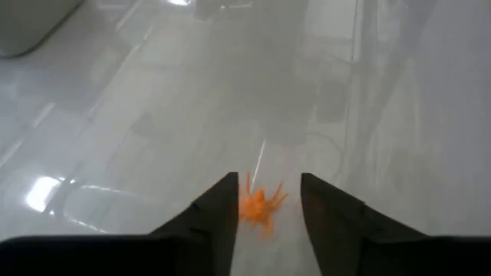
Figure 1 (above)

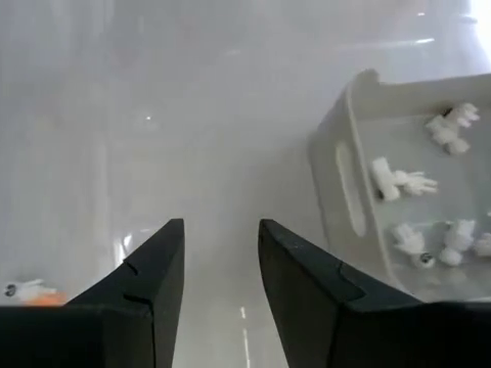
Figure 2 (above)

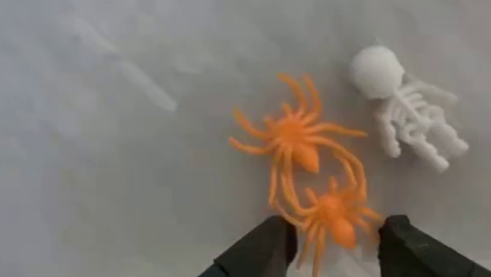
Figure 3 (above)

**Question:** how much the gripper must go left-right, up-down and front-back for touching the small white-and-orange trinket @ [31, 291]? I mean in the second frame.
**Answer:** left 12.4 cm / down 9.5 cm / forward 9.0 cm

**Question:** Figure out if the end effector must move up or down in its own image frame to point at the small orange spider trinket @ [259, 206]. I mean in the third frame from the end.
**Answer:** down

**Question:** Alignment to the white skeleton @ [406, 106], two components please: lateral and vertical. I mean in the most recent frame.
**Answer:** right 1.4 cm / up 3.7 cm

